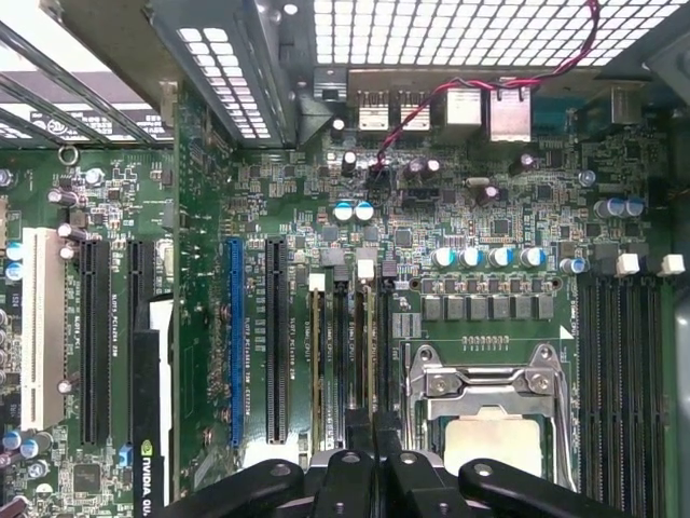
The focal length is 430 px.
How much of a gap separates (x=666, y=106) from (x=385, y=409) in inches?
7.62

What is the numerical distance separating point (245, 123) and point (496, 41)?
0.096 meters

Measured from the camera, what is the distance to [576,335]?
19.8 centimetres

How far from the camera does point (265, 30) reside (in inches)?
4.31

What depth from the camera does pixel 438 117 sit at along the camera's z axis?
182 millimetres

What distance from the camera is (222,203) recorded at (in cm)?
17.1

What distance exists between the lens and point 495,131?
170 millimetres

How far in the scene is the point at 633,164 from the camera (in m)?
0.202

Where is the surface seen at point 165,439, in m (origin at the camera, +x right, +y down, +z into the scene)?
(-0.052, 0.051, 0.124)

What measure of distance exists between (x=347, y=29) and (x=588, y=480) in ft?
0.709

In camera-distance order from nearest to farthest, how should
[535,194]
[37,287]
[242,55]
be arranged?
[242,55]
[37,287]
[535,194]

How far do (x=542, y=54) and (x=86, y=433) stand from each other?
239 mm

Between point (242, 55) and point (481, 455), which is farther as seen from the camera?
point (481, 455)

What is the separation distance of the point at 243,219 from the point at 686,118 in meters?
0.208

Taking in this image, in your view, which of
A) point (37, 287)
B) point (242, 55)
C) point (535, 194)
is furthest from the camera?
point (535, 194)

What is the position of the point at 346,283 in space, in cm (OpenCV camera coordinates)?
(0.1, 0.8, 18.1)

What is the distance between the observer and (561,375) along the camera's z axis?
0.194 meters

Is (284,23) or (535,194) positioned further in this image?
(535,194)

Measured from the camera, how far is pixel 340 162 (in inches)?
7.82

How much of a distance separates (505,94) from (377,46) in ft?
0.190

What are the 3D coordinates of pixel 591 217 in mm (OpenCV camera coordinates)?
(117, -23, 200)

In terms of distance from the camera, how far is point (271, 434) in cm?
18.7

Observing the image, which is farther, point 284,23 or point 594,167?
point 594,167
